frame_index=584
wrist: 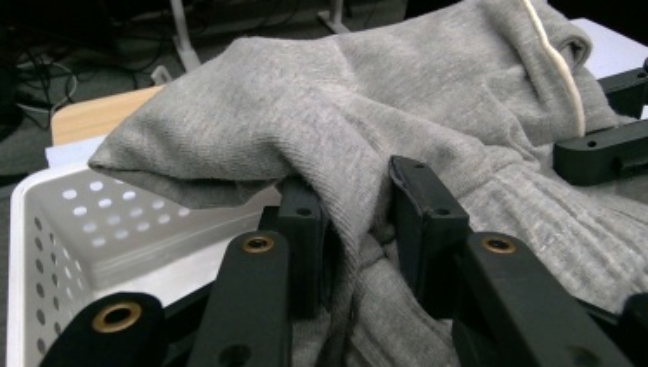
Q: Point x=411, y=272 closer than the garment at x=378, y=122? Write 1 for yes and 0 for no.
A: 1
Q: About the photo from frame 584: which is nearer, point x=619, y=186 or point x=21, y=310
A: The nearer one is point x=619, y=186.
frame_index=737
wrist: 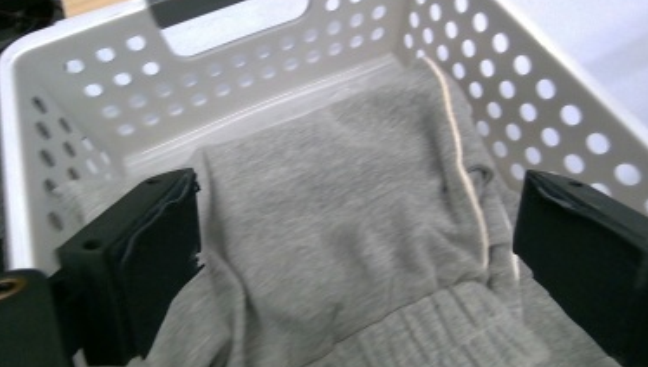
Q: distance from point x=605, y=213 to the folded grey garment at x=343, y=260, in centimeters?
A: I get 10.8 cm.
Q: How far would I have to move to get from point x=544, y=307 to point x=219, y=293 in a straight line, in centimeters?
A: My estimate is 14.3 cm.
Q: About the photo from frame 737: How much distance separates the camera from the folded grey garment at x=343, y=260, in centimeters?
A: It's about 16.5 cm away.
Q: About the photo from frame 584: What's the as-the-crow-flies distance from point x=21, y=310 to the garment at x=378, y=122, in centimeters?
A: Close to 17.6 cm.
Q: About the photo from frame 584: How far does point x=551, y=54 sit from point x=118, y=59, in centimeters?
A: About 186.9 cm, straight-line.
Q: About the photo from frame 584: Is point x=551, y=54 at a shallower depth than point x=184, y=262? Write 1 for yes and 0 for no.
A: 1
